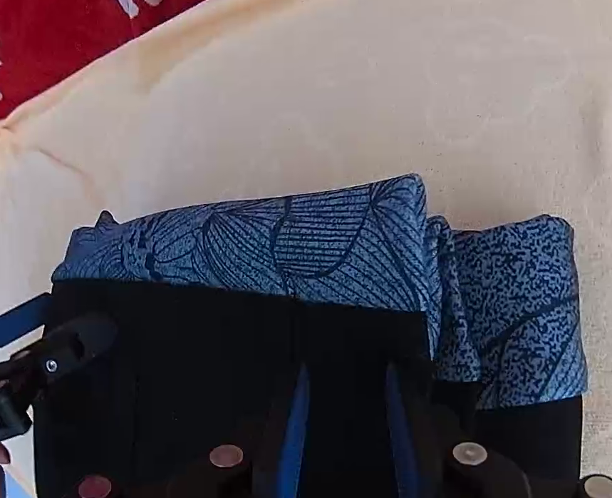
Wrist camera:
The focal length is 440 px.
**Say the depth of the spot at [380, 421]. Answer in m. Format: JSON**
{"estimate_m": 0.111}

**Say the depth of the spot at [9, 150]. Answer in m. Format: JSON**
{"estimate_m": 0.531}

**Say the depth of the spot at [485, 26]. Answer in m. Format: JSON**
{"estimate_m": 0.190}

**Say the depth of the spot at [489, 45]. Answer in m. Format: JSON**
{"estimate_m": 0.187}

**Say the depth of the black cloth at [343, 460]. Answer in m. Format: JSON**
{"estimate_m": 0.113}

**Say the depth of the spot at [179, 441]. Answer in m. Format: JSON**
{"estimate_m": 0.145}

